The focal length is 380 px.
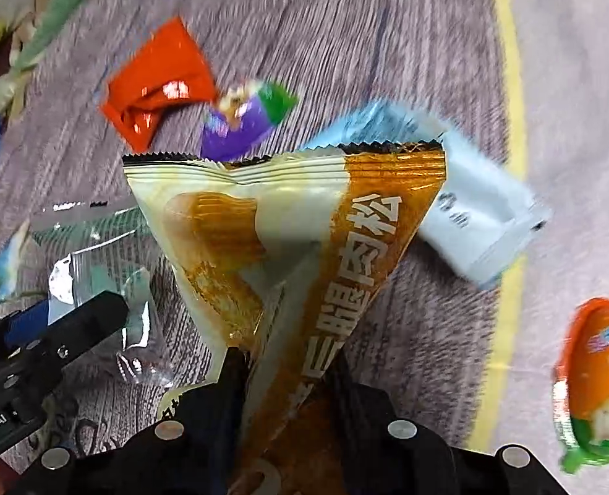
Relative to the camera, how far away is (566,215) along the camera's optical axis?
0.484 feet

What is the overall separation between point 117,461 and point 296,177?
7.3 centimetres

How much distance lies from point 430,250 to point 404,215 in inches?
3.70

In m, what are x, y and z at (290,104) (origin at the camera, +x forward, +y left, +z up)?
(0.230, 0.008, 0.091)

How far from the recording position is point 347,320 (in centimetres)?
8.1

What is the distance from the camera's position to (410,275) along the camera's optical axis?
16.6 centimetres

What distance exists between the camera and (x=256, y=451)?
8.8 centimetres

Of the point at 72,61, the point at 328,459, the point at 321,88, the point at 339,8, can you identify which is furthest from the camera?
the point at 72,61

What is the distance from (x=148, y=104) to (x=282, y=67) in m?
0.102

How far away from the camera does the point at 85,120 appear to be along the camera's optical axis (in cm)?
34.3

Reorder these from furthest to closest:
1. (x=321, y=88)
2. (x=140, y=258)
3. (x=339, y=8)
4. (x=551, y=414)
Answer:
(x=339, y=8), (x=321, y=88), (x=140, y=258), (x=551, y=414)

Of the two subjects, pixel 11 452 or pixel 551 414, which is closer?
pixel 551 414

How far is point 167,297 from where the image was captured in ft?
0.675

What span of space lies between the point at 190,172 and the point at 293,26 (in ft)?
0.761

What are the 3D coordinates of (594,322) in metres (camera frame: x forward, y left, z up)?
(0.121, -0.120, -0.029)

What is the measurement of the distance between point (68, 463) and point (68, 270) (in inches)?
4.92

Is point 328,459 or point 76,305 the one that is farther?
point 76,305

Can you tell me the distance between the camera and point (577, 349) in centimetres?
12.2

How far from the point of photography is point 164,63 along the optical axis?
0.811 feet

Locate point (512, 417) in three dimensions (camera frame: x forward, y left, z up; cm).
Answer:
(13.0, -8.7, -6.9)

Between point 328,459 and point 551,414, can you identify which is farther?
point 551,414

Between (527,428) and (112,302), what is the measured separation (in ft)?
0.617

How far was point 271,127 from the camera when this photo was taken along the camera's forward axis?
228 mm
